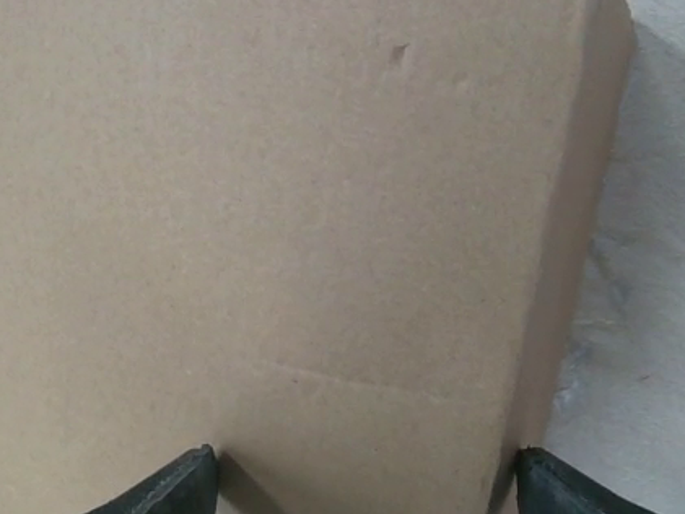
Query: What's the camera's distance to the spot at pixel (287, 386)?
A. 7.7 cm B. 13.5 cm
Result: B
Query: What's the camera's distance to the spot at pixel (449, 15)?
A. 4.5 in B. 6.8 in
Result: A
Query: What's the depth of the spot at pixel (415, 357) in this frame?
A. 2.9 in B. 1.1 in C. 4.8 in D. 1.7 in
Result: C
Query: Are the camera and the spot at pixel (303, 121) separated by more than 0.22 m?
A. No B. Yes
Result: A
